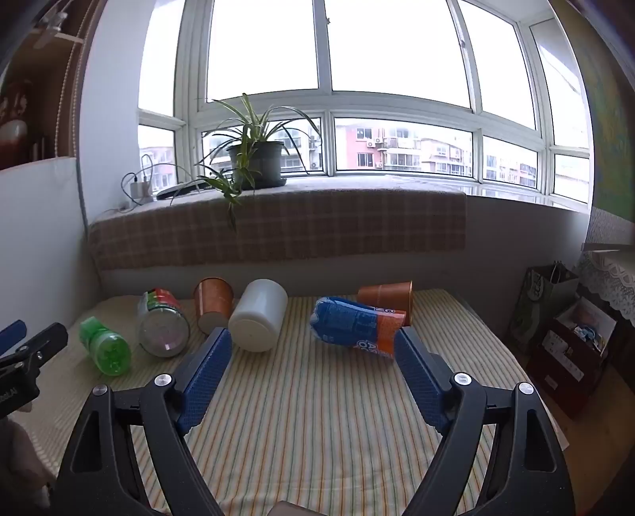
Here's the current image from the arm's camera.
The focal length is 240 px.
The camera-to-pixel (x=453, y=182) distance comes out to 1077mm.
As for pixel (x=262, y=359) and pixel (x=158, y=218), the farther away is pixel (x=158, y=218).
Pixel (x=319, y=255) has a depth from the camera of 471mm.
